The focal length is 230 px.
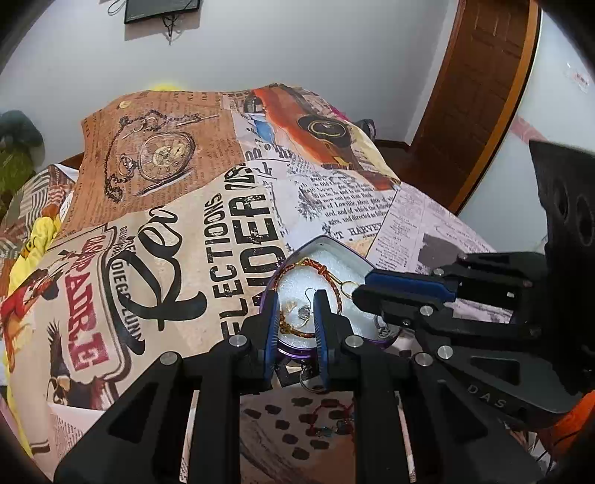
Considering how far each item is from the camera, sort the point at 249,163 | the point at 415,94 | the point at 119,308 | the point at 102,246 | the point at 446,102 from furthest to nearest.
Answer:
the point at 415,94 → the point at 446,102 → the point at 249,163 → the point at 102,246 → the point at 119,308

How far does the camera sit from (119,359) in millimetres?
121

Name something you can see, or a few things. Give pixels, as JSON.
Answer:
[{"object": "brown wooden door", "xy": [479, 93]}]

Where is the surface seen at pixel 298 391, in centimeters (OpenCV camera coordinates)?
(0.0, 9.8, 12.5)

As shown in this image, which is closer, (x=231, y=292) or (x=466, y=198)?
(x=231, y=292)

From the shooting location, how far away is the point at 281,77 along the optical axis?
1139mm

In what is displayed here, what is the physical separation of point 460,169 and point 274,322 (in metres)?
2.01

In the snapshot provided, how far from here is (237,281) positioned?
178 millimetres

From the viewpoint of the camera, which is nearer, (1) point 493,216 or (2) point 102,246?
(2) point 102,246

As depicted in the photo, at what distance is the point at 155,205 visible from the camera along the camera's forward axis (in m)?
0.33

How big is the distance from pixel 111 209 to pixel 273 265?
352mm

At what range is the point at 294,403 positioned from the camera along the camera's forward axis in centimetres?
11.9

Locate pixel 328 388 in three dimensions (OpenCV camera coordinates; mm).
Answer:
(11, 52, 67)

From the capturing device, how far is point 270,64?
1.04 meters

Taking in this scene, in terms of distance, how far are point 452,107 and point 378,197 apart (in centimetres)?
188.3

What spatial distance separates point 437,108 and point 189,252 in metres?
2.17

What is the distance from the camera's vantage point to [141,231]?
20.9cm

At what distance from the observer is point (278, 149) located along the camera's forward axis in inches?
16.16
